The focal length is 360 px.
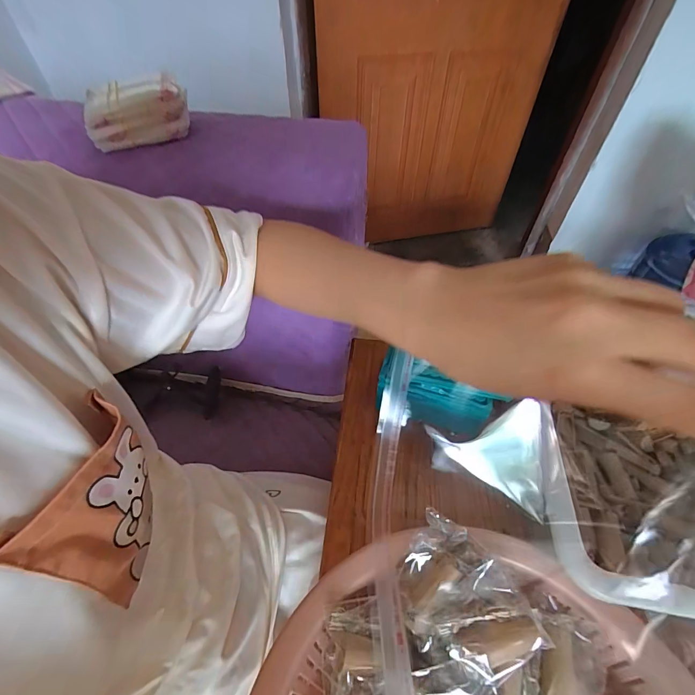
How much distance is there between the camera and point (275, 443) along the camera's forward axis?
1.799ft

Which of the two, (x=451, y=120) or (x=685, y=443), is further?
(x=451, y=120)

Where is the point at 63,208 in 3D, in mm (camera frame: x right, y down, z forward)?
(-156, -77, 196)

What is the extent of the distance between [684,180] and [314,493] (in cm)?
130.5

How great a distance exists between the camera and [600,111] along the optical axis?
0.905 metres

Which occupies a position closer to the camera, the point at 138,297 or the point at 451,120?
the point at 138,297

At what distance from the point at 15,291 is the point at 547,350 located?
9.93 inches

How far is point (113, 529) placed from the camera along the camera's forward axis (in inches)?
8.82

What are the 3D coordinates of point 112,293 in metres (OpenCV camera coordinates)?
(-0.150, -0.034, 0.228)

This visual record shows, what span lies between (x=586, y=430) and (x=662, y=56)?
861 mm

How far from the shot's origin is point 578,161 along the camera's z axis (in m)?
1.029

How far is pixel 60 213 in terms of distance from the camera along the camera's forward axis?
0.194m

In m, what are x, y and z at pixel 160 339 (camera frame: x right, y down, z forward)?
(-0.143, -0.006, 0.272)

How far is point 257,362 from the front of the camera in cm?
55.9

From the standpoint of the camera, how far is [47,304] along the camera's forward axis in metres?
0.198

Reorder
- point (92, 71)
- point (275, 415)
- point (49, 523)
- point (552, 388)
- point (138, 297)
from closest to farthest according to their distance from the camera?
point (552, 388) → point (49, 523) → point (138, 297) → point (275, 415) → point (92, 71)

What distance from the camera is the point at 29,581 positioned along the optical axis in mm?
181

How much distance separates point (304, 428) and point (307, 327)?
0.177 m

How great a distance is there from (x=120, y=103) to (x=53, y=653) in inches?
19.42

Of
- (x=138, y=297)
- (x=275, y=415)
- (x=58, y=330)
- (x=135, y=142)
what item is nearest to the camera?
(x=58, y=330)

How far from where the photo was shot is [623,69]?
794mm

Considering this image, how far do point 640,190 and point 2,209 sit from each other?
1391 mm

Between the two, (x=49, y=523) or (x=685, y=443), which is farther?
(x=685, y=443)
